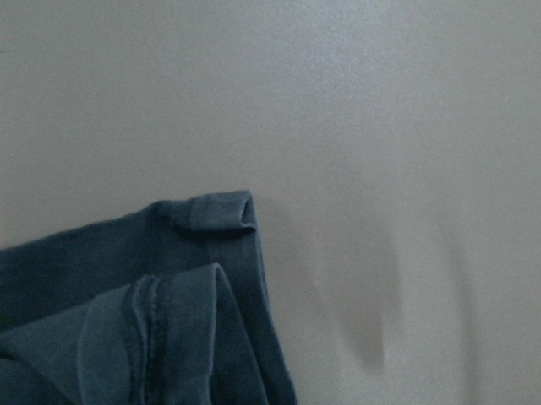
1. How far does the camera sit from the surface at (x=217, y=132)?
Approximately 0.178 metres.
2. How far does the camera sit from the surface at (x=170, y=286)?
Approximately 0.164 metres.
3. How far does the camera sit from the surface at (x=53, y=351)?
Approximately 0.153 metres.
